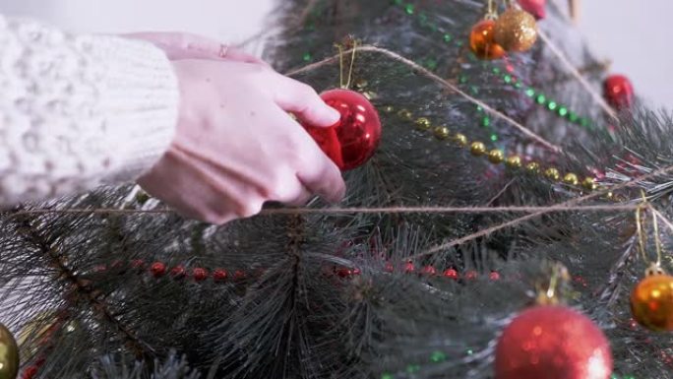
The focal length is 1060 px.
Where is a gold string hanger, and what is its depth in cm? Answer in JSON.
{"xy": [643, 236], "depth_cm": 75.4}
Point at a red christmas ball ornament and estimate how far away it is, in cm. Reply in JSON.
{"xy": [348, 129], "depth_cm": 80.1}
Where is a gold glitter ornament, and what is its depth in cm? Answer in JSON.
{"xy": [516, 31], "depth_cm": 97.7}
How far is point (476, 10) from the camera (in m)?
1.208
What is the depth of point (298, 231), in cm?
85.0
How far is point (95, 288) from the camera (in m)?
0.874
